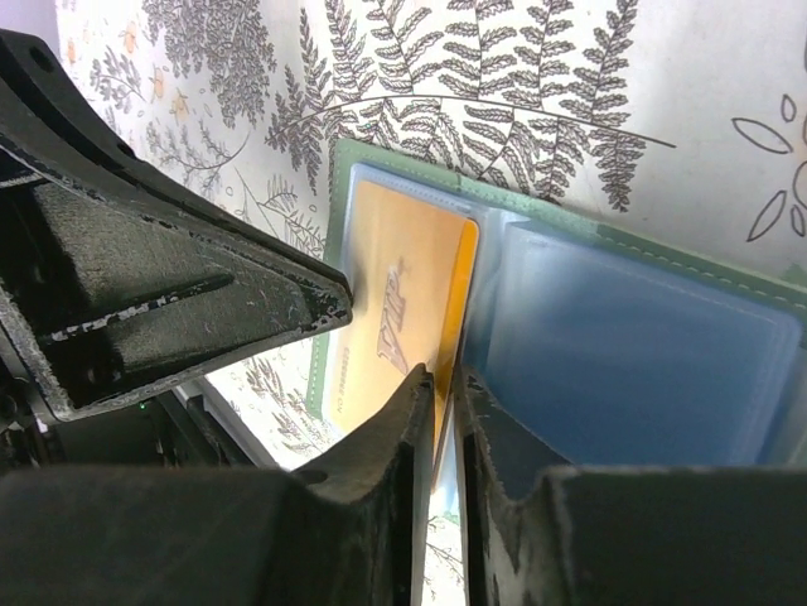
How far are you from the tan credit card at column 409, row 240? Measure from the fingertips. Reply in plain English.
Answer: That's about 40 millimetres.
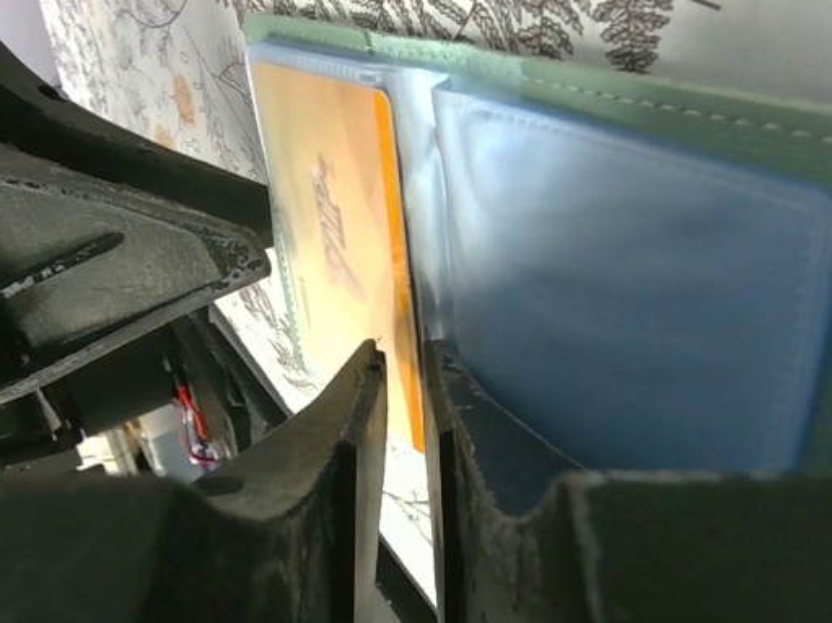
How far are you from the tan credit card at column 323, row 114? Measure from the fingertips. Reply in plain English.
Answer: That's about 54 millimetres.
